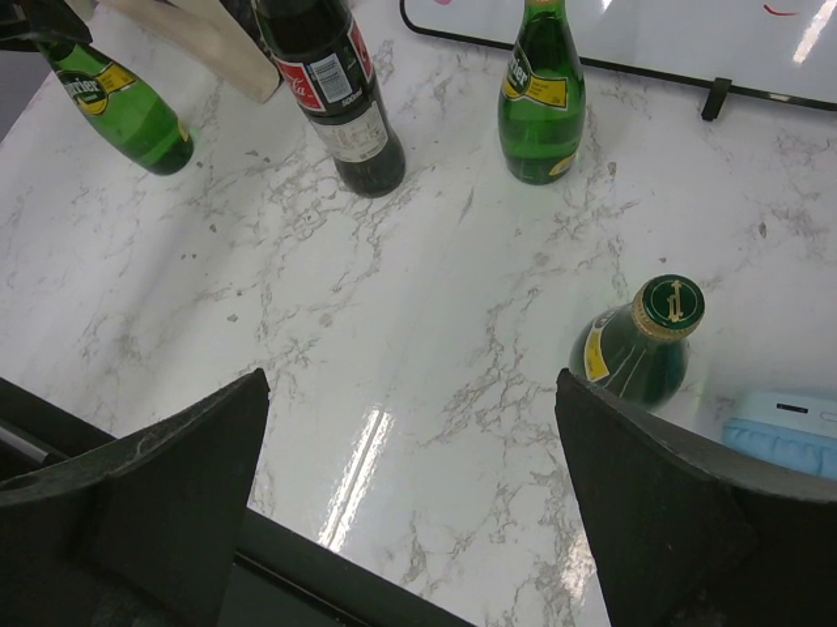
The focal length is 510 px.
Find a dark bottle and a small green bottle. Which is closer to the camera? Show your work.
Dark bottle: pixel (311, 35), depth ≈ 32.0 cm
Small green bottle: pixel (126, 111), depth ≈ 46.9 cm
Comparison: 32.0 < 46.9
Answer: dark bottle
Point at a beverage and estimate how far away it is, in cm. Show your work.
Pixel: (542, 94)
Edge pixels: (501, 92), (583, 92)
Size in pixels = 583 - 501 = 82 px
Actual size ≈ 5.9 cm
Depth = focal length * actual size / size in pixels = 510 * 5.9 / 82 = 36.7 cm
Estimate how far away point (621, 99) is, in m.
0.47
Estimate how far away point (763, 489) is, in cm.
6.3
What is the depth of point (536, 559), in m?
0.36
